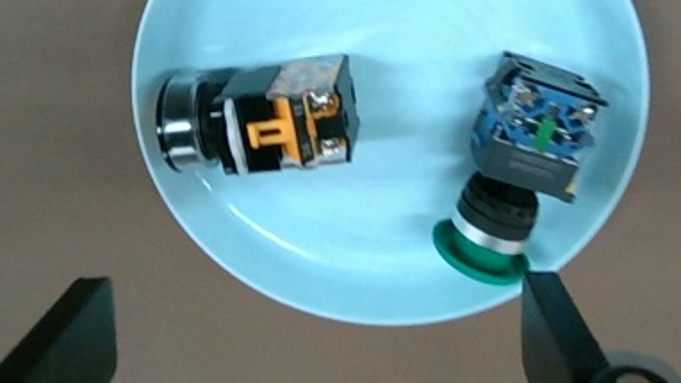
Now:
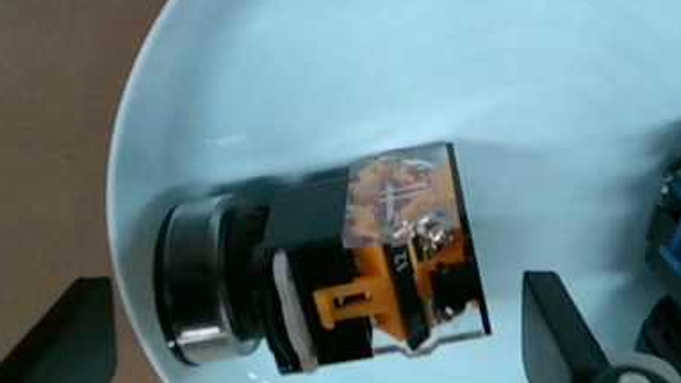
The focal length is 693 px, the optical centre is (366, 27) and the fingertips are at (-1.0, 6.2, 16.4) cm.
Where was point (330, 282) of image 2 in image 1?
[257, 119]
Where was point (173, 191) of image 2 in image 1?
[172, 70]
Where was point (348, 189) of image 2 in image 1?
[278, 73]
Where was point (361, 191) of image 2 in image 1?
[285, 75]
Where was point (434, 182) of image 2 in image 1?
[329, 72]
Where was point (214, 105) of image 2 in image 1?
[203, 19]
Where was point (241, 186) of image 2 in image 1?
[214, 70]
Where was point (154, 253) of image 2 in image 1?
[157, 104]
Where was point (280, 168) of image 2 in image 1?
[240, 63]
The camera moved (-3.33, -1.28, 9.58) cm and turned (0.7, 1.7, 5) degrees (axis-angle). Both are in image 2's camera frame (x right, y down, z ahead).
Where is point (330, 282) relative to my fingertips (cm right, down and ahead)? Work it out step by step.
Same point in image 1: (257, 119)
Lens distortion: small
Without the rotation = (257, 119) rotated by (-0.7, -1.7, -5) degrees = (245, 138)
Disparity in y = 138 − 282 = -144 px
Pixels from centre = 138 − 27 = 111 px
Depth = (focal length × move down − pixels from centre × move ahead) / disparity = (693 × (-1.28) − 111 × 9.58) / (-144) = (-887.04 − 1063.38) / (-144) = -1950.42 / (-144) = 13.5 cm
Right of the camera = (x − centre x) × depth / focal length = (330 − 366) × 13.5 / 693 = -0.7 cm
Down from the camera = (y − centre y) × depth / focal length = (282 − 27) × 13.5 / 693 = 5.0 cm
From the fingertips = (right, down, depth) − fingertips = (-0.7, 5.0, 13.5) − (-1.0, 6.2, 16.4) = (0.3, -1.2, -2.9) cm
Between the fingers? maybe
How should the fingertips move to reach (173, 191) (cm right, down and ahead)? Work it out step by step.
Same point in image 1: (172, 70)
Lens distortion: small
Without the rotation = (172, 70) rotated by (-0.7, -1.7, -5) degrees = (154, 97)
Disparity in y = 97 − 191 = -94 px
Pixels from centre = 97 − 27 = 70 px
Depth = (focal length × move down − pixels from centre × move ahead) / disparity = (693 × (-1.28) − 70 × 9.58) / (-94) = (-887.04 − 670.6) / (-94) = -1557.64 / (-94) = 16.6 cm
Right of the camera = (x − centre x) × depth / focal length = (173 − 366) × 16.6 / 693 = -4.6 cm
Down from the camera = (y − centre y) × depth / focal length = (191 − 27) × 16.6 / 693 = 3.9 cm
From the fingertips = (right, down, depth) − fingertips = (-4.6, 3.9, 16.6) − (-1.0, 6.2, 16.4) = (-3.6, -2.3, 0.2) cm
Between the fingers? no
